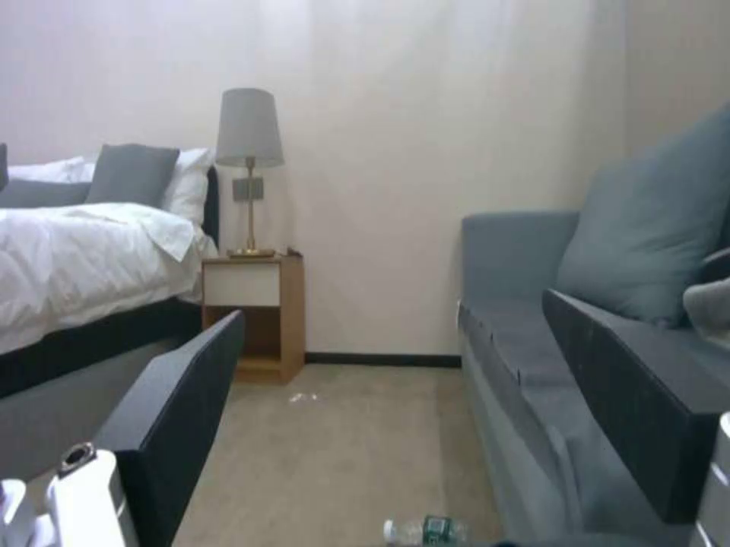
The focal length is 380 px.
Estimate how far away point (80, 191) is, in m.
1.771
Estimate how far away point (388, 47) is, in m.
1.880
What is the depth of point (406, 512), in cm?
88.2
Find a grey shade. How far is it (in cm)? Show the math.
Position in the image: (249, 128)
Endpoints: (219, 127), (277, 127)
Size in the image = 277 − 219 = 58 px
Physical size ≈ 26.4 cm
Distance = focal length × physical size / size in the image = 380 × 26.4 / 58 = 173.0 cm
